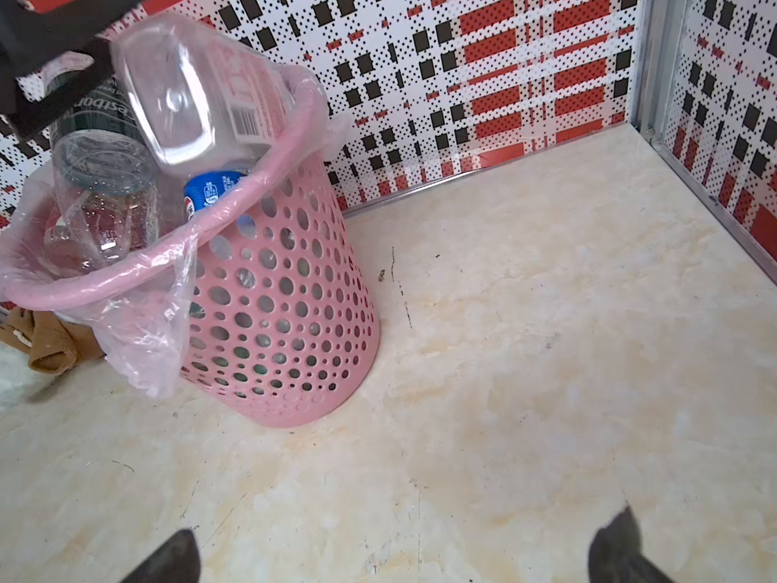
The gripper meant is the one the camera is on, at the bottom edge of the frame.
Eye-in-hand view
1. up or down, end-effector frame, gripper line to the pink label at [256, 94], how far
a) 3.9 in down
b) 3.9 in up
b)
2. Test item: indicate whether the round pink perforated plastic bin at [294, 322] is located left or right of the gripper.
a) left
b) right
a)
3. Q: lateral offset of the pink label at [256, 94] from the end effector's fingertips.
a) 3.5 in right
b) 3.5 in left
b)
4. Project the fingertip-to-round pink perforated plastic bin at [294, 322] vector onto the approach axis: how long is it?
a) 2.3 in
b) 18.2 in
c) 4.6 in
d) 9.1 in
d)
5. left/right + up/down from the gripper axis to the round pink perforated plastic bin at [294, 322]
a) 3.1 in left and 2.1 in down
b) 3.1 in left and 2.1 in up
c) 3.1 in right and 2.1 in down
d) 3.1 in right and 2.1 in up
a)
